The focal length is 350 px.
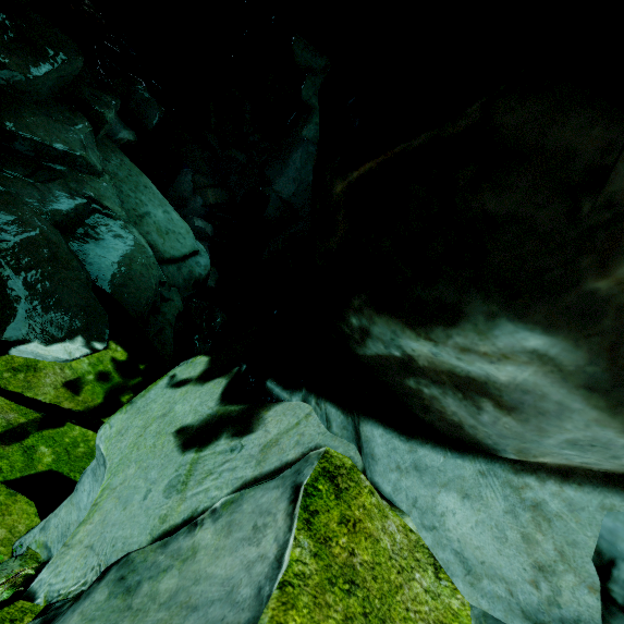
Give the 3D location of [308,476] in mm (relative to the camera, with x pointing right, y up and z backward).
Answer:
(-11, -531, -1109)

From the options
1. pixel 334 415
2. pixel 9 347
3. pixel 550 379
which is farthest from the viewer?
pixel 9 347

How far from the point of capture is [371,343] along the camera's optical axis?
0.84 meters

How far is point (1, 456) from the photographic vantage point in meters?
4.57

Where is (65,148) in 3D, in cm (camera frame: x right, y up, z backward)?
(-700, 462, -991)

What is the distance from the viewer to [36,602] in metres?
1.80

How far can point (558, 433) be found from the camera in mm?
635

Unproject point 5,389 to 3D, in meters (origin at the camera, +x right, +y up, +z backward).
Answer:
(-4.85, -1.24, -5.44)

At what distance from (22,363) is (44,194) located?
4.99 metres

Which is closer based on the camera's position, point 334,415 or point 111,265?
point 334,415

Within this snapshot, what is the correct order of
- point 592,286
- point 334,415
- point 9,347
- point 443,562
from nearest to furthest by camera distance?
1. point 592,286
2. point 443,562
3. point 334,415
4. point 9,347

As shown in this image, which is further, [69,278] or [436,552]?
[69,278]

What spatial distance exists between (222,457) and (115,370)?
235 inches

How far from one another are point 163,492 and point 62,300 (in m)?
6.58

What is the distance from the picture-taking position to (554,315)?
1.62 feet

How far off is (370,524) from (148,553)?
0.82m

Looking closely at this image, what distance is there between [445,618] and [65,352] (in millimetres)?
7281

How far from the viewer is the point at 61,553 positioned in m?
1.98

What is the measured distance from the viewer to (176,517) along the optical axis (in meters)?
1.82

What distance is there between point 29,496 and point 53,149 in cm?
920

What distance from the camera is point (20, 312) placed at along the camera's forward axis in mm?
6179

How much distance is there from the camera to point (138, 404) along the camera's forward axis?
3005mm

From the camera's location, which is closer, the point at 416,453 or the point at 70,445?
the point at 416,453
